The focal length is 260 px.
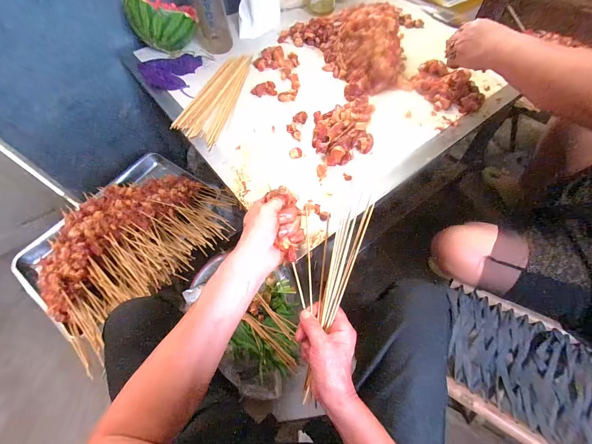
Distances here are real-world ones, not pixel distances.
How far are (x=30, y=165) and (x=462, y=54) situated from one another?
1292 millimetres

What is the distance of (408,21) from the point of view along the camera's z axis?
0.740 meters

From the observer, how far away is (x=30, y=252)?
2.211ft

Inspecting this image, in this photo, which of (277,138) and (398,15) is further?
(398,15)

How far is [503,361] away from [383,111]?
22.16 inches

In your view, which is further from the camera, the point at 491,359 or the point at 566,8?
the point at 566,8

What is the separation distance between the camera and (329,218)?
1.456 ft

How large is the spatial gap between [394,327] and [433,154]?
0.321 m

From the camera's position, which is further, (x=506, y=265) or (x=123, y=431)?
(x=506, y=265)

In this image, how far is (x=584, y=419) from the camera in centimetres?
47.4

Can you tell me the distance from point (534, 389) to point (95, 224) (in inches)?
37.68

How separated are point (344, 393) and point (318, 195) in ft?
0.979

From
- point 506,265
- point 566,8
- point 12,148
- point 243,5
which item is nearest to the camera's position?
point 506,265

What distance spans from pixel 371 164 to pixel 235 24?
63.5cm

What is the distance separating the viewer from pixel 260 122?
22.84 inches

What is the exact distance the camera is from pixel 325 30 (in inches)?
27.43

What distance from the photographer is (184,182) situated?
0.747 meters

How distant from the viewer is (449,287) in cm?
59.2

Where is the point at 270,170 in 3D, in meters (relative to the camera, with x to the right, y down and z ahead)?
(-0.050, -0.100, 0.510)

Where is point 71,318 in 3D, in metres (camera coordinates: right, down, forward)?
(-0.495, 0.213, 0.580)

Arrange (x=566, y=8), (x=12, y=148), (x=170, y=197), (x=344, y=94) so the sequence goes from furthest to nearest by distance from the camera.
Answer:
(x=566, y=8) > (x=12, y=148) > (x=170, y=197) > (x=344, y=94)

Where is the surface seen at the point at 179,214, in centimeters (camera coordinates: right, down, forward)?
(-29.6, -2.0, 66.7)

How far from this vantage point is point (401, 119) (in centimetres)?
55.0
